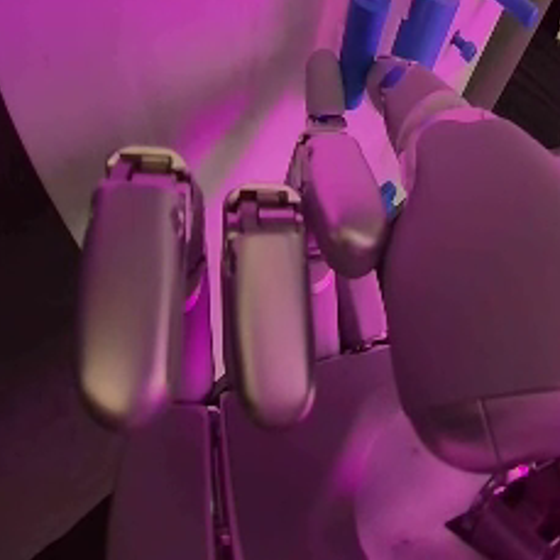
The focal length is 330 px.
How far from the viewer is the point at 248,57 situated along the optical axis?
0.109m

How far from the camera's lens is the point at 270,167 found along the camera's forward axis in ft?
0.551

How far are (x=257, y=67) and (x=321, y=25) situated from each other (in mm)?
31

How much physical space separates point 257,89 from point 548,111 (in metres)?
1.877

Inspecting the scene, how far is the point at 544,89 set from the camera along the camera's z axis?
1.291 metres

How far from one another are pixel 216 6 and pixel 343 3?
4.9 centimetres

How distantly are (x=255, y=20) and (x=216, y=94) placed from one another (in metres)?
0.025

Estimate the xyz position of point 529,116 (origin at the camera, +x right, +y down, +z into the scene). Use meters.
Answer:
(1.186, -0.587, 1.174)

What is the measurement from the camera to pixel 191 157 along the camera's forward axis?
0.127 meters

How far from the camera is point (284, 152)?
6.55 inches

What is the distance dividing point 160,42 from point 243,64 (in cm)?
3.4

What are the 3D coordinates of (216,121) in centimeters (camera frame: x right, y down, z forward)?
(-2.6, -4.7, 12.2)

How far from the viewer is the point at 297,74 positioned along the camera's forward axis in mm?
131

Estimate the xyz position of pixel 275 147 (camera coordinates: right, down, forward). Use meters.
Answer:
(-0.004, -0.051, 0.159)

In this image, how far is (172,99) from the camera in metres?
0.102

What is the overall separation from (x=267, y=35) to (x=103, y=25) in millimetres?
59

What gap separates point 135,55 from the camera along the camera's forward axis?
0.273 feet

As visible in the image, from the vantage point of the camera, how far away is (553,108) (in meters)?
1.239
